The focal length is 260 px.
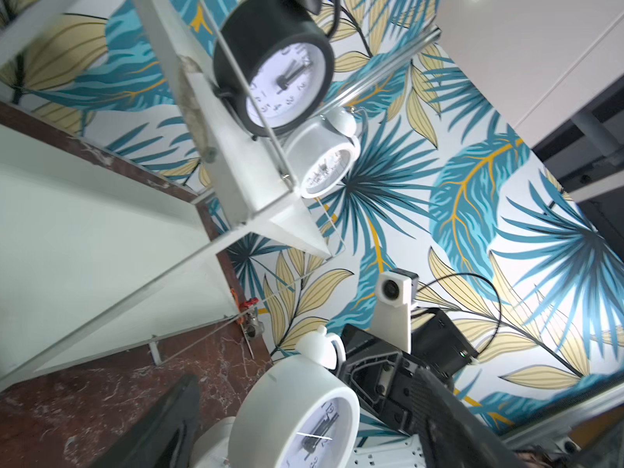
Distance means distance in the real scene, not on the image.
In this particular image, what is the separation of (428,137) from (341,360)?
779 millimetres

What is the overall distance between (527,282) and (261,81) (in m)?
0.84

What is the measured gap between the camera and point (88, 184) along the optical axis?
26.5cm

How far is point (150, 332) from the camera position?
0.813ft

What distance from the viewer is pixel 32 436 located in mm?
257

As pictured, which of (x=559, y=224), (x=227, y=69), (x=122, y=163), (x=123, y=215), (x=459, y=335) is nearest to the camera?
(x=227, y=69)

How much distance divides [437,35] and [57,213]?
1.06 meters

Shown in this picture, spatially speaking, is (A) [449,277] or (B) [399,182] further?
(B) [399,182]

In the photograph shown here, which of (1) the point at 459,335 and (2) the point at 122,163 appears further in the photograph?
(2) the point at 122,163

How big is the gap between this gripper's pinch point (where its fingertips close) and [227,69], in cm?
17.5

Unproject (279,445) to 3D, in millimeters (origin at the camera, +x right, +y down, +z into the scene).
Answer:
(-19, 112, 147)

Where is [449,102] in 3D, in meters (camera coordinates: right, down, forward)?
(0.429, -0.384, 0.829)

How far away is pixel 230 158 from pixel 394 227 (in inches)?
29.18

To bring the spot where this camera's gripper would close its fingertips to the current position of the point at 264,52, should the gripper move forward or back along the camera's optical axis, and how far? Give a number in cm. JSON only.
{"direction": "forward", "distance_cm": 7.2}

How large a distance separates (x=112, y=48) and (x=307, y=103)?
468 millimetres

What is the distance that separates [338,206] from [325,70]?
0.66 metres

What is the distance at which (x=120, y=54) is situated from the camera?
473 millimetres

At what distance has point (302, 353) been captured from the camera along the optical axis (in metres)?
0.19

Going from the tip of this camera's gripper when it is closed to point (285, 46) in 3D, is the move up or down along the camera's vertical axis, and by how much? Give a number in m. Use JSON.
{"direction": "up", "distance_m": 0.166}

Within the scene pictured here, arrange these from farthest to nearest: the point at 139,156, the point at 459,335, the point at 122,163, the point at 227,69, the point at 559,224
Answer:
the point at 559,224 > the point at 139,156 > the point at 122,163 > the point at 459,335 > the point at 227,69

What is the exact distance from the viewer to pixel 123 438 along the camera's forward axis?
0.208 ft

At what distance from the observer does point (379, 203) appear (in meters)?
0.83

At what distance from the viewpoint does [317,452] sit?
0.640ft

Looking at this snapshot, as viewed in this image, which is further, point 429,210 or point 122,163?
point 429,210

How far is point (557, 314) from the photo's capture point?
0.70 metres

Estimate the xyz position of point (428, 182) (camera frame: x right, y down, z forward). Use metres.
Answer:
(0.351, -0.146, 0.806)

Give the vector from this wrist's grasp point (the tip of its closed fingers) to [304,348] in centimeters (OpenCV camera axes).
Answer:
(-0.3, 3.0, 10.0)
